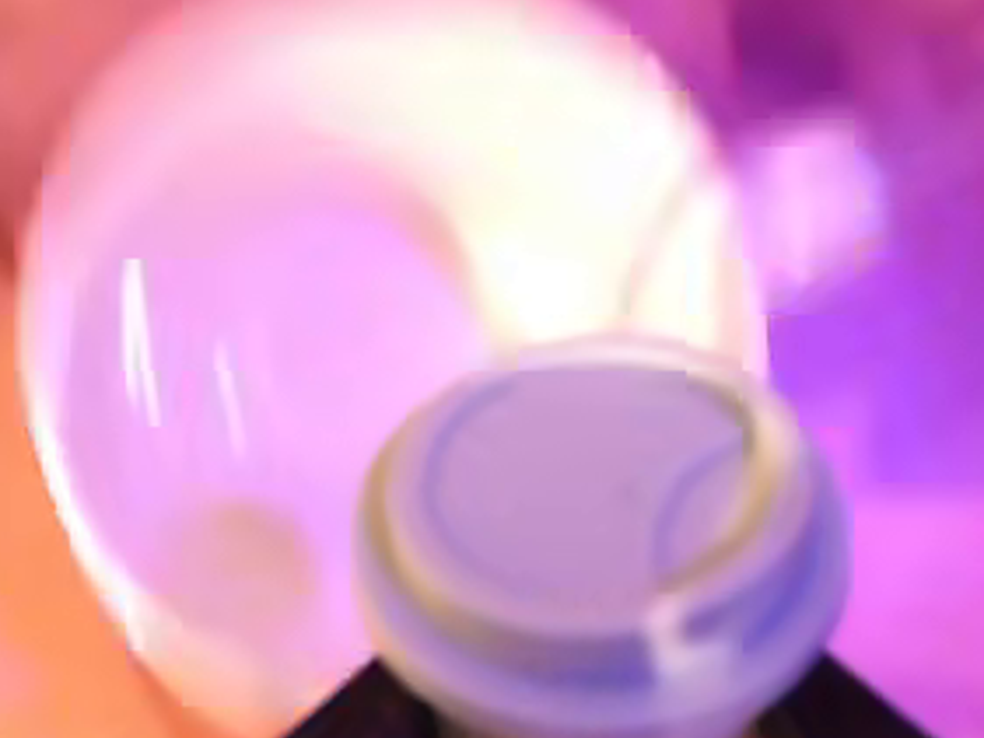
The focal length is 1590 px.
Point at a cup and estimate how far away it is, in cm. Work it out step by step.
Location: (600, 543)
Edges: (435, 708), (842, 519)
Size in pixels = √((842 − 435)² + (708 − 519)²) = 449 px
True size ≈ 2.9 cm
Distance = focal length × true size / size in pixels = 1590 × 2.9 / 449 = 10.3 cm
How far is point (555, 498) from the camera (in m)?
0.103
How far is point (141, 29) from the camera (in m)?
0.252
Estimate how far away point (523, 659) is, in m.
0.095
